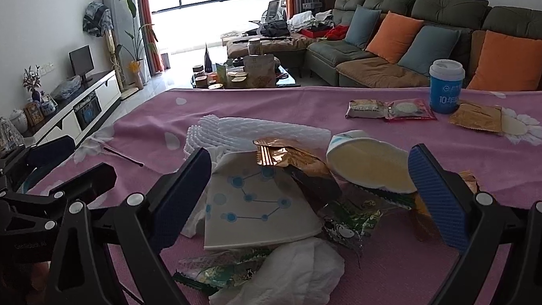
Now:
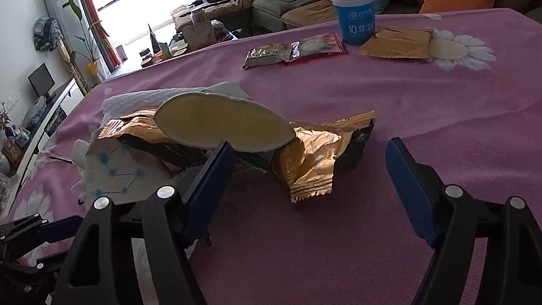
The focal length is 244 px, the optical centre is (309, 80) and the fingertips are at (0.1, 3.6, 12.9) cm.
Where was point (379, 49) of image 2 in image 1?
[464, 120]
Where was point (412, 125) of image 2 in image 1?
[494, 182]
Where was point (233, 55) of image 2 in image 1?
[328, 102]
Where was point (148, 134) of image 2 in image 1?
[307, 168]
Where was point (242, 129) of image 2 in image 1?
[400, 173]
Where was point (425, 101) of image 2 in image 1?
[501, 166]
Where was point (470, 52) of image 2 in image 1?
[529, 130]
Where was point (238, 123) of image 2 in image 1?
[398, 168]
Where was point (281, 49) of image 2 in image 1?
[379, 106]
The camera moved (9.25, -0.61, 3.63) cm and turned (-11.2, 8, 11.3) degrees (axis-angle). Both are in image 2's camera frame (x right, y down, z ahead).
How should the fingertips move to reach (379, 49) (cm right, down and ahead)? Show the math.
Same point in image 1: (464, 120)
Lens distortion: too large to triangulate
Depth by eye ≈ 28.2 cm
Right of the camera ≈ 8.4 cm
Down from the camera ≈ -3.8 cm
Offset = (right, down, depth) - fingertips = (8.4, -3.8, 28.2) - (0.1, 3.6, 12.9) = (8.3, -7.4, 15.3) cm
Between the fingers? no
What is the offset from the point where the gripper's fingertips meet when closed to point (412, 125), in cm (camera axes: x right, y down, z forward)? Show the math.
Same point in image 1: (494, 182)
Lens distortion: too large to triangulate
Depth by eye ≈ 18.5 cm
Right of the camera ≈ 8.5 cm
Down from the camera ≈ 3.6 cm
Offset = (right, down, depth) - fingertips = (8.5, 3.6, 18.5) - (0.1, 3.6, 12.9) = (8.4, 0.0, 5.6) cm
Between the fingers? no
